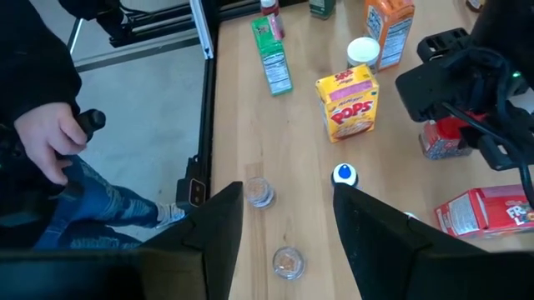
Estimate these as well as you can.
Measure the gap from the fingertips to the red cereal box @ <488, 212>.
[A] 13.0 centimeters
[B] 25.1 centimeters
[C] 6.8 centimeters
[D] 48.4 centimeters
[B]
How far up or down in the gripper frame must the TCP shift to be aligned with the green box @ <269, 44>?
[A] 5.9 centimeters down
[B] 5.9 centimeters up
[B]
How far to the left or right of where the gripper is pointing is the green box @ <269, 44>? Give it in cm.
0.5 centimeters left
distance from camera to the green box @ <269, 44>?
[A] 137.3 centimeters
[B] 22.3 centimeters
[C] 40.9 centimeters
[D] 74.9 centimeters
[C]
